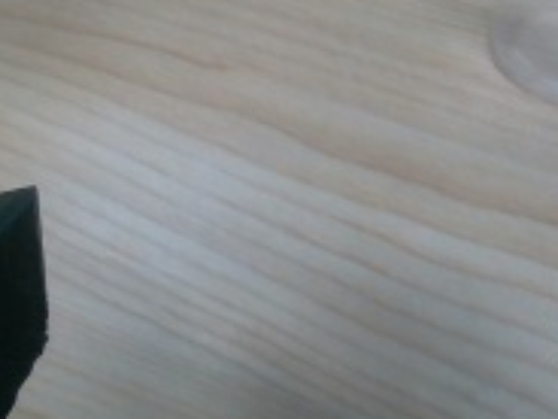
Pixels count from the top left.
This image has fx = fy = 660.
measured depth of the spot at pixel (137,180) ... 18 cm
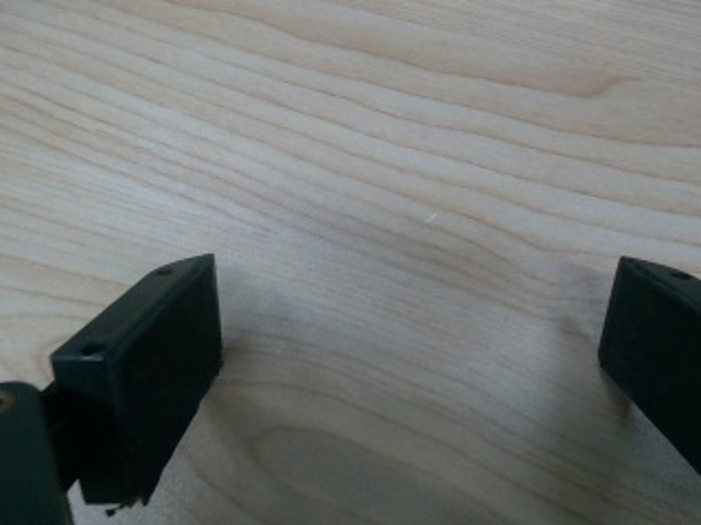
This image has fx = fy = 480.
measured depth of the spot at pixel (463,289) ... 11 cm
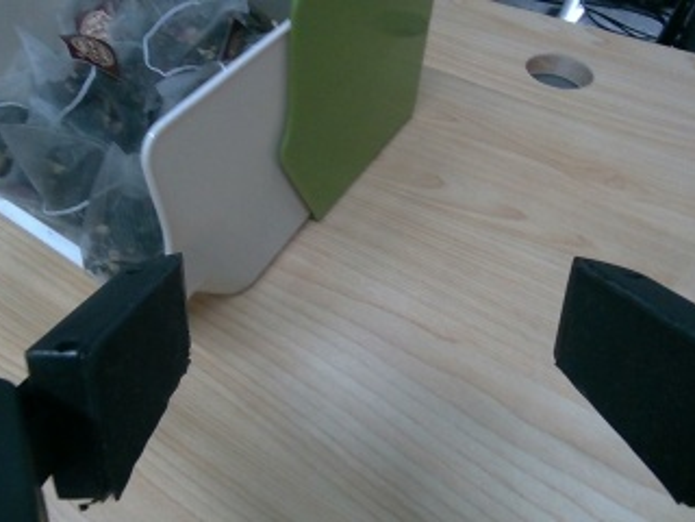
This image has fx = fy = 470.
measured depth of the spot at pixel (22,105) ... 19 cm
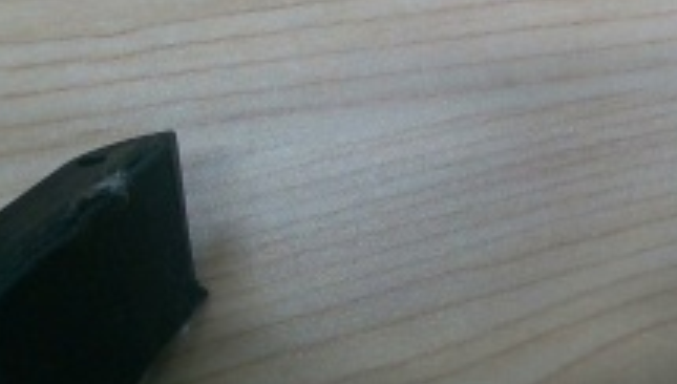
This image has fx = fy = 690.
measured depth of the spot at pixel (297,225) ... 11 cm
